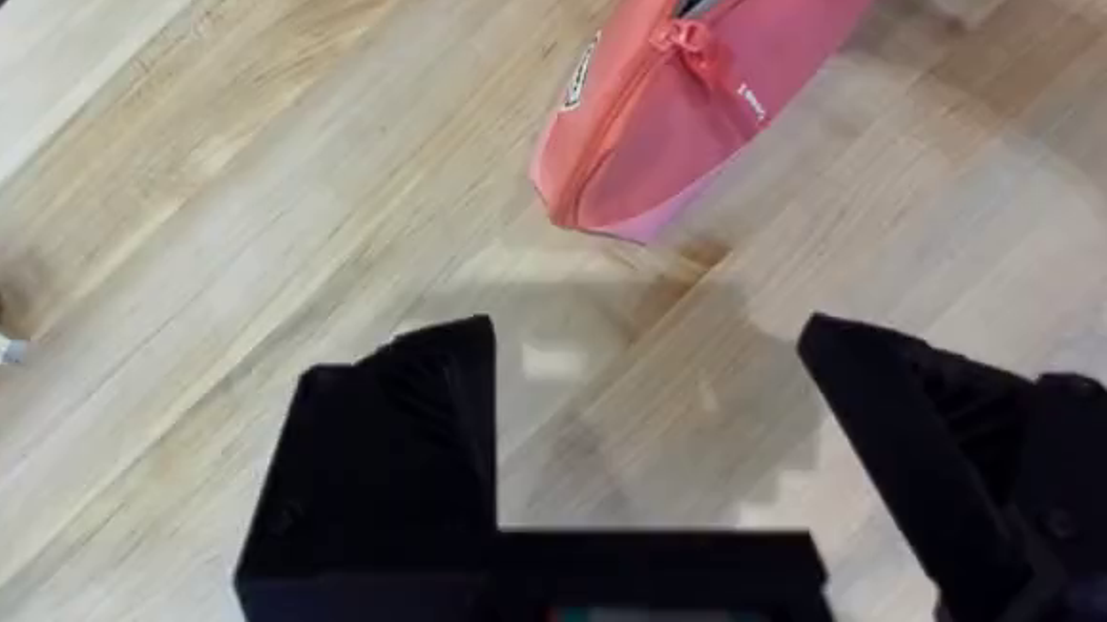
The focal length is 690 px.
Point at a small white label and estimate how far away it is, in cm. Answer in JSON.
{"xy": [575, 100], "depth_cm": 31.5}
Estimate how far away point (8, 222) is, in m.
0.411
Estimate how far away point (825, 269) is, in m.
0.353
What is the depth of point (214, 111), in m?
0.402
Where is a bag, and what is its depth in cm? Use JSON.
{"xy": [739, 10], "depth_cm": 28.8}
